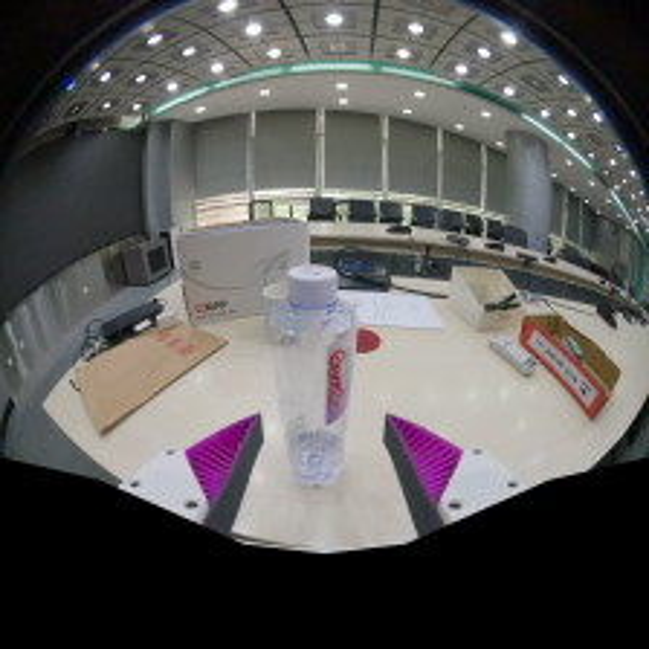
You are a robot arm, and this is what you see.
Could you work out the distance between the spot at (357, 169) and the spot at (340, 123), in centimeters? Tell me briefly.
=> I get 112 centimetres.
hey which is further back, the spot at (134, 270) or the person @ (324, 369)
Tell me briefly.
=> No person in view, so I can't say.
